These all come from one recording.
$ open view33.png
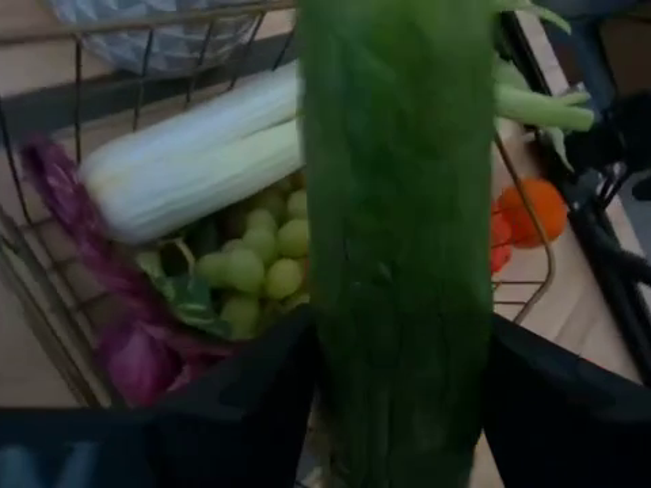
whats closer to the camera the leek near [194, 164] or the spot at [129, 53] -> The leek near [194, 164]
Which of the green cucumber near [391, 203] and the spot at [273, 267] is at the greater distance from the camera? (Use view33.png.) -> The spot at [273, 267]
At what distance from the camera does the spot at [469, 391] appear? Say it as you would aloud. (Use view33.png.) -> Eight centimetres
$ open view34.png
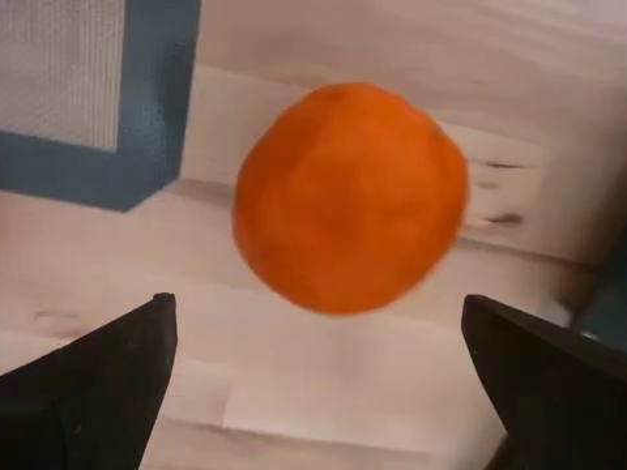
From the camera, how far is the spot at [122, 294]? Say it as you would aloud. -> Twenty centimetres
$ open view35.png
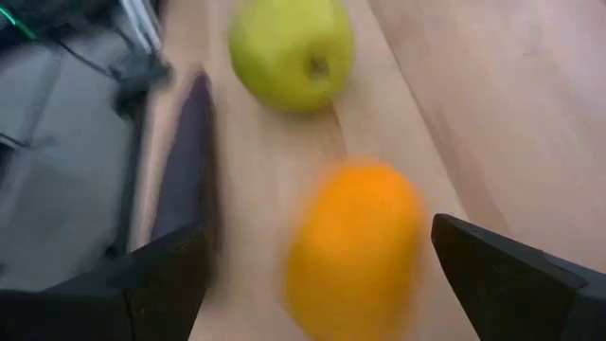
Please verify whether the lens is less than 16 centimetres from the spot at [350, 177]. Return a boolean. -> True
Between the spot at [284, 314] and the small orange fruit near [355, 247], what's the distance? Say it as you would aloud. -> Seven centimetres
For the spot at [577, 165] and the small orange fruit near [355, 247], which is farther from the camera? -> The spot at [577, 165]
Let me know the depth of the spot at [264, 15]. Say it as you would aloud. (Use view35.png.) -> Sixteen centimetres
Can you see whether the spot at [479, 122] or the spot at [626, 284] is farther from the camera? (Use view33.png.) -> The spot at [626, 284]
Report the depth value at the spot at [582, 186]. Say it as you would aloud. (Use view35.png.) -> Thirteen centimetres
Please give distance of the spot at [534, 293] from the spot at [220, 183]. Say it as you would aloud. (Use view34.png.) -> Sixteen centimetres
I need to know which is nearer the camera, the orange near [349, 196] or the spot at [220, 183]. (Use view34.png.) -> The orange near [349, 196]
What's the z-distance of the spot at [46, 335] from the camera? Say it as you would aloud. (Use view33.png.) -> Twenty-four centimetres
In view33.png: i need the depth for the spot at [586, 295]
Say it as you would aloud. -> Fifty-seven centimetres
